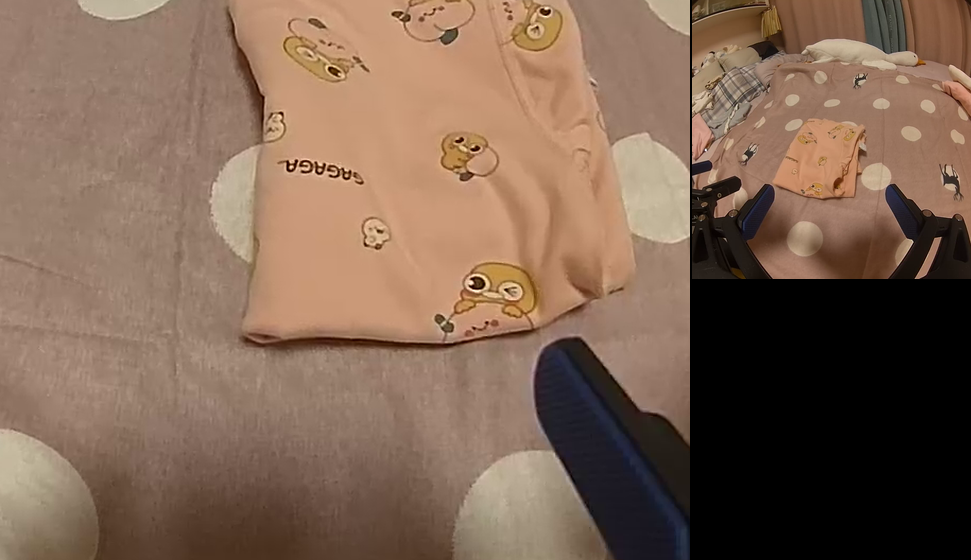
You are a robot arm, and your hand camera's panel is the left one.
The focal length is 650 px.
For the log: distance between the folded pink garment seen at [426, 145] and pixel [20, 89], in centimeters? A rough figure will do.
22 centimeters.
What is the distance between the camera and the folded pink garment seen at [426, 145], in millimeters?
289 millimeters.
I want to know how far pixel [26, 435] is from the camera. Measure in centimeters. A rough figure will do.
23 centimeters.
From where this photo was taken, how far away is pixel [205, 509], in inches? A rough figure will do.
9 inches.
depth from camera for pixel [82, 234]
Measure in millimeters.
276 millimeters.
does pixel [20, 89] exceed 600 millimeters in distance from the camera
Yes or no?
No.
